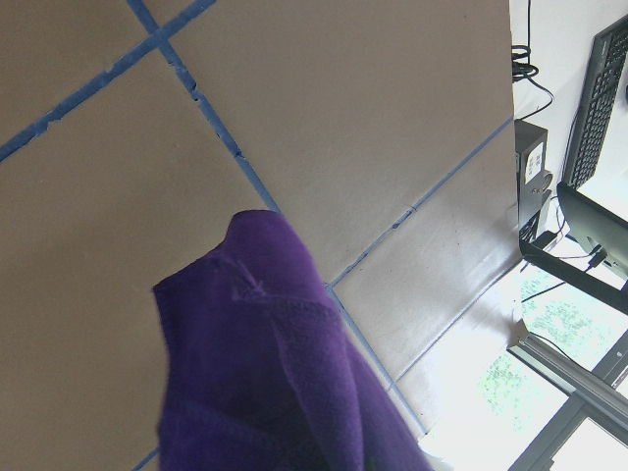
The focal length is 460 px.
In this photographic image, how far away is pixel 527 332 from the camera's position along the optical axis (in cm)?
134.5

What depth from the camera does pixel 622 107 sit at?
1183 millimetres

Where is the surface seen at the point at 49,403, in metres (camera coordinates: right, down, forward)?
(-0.265, 0.166, 0.454)

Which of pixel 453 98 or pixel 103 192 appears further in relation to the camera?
pixel 453 98

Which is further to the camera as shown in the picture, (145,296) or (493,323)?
(493,323)

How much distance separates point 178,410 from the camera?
9.10 inches

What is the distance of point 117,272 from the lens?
42.8cm

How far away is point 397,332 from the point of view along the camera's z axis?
2.768 feet

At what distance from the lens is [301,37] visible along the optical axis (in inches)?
16.70

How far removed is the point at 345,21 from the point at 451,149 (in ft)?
0.935

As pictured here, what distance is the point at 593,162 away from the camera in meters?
1.229

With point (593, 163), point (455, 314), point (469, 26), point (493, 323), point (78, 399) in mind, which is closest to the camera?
point (78, 399)

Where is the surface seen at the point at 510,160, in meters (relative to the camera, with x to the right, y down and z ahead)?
(0.335, -0.133, 0.780)

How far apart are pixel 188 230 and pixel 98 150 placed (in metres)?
0.118

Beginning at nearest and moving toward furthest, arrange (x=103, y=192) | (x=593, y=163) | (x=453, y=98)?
(x=103, y=192) → (x=453, y=98) → (x=593, y=163)

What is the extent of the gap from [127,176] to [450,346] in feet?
2.824

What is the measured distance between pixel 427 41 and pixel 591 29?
623 millimetres

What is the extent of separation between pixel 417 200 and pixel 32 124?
493 mm

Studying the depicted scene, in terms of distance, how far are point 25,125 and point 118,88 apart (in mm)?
70

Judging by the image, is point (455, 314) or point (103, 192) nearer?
point (103, 192)

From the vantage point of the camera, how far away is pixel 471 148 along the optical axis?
2.261ft

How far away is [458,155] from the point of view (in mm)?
678

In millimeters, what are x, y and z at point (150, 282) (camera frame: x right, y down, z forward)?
(-164, 44, 457)
